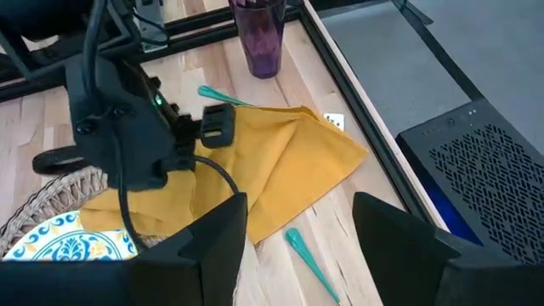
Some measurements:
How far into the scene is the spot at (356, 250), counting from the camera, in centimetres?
38.5

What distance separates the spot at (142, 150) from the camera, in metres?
0.226

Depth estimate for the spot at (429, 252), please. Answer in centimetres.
6.2

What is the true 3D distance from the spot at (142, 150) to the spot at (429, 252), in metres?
0.219

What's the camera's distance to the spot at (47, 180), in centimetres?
45.7

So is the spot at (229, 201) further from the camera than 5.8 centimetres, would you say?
Yes

